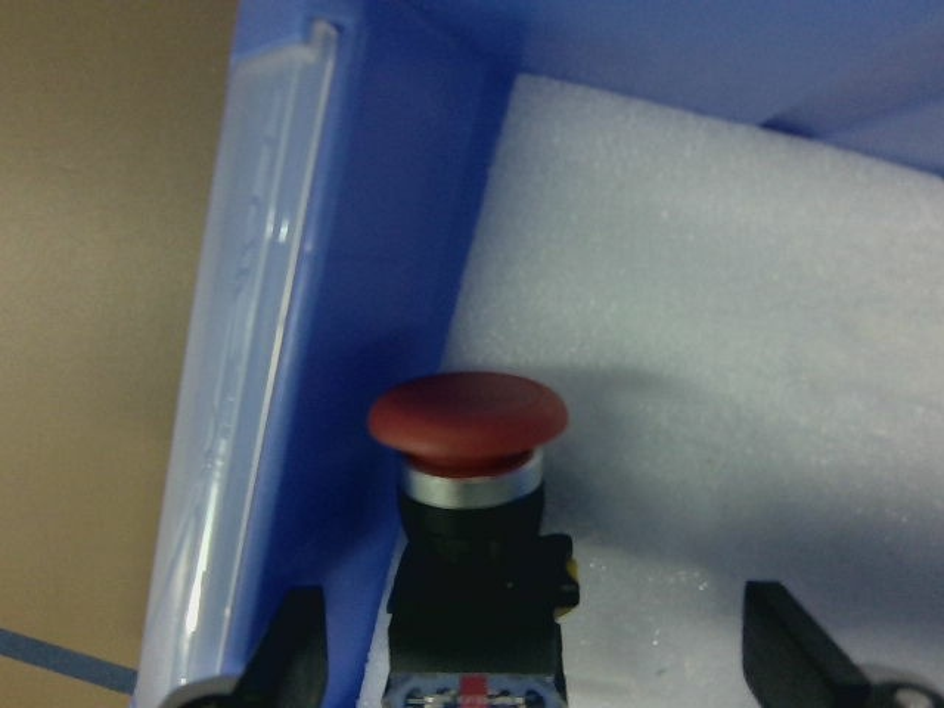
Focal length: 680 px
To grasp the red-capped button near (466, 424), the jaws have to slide left.
